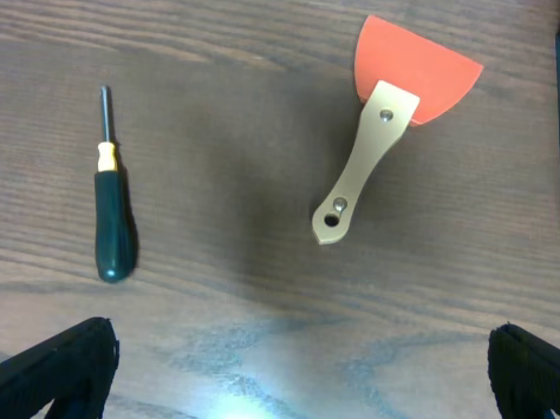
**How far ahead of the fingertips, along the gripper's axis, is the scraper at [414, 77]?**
235mm.

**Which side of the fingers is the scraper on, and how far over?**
Right: 83mm.

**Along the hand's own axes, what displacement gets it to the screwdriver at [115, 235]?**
Left: 124mm, down: 55mm, forward: 146mm.

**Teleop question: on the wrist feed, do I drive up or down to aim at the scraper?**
Up.

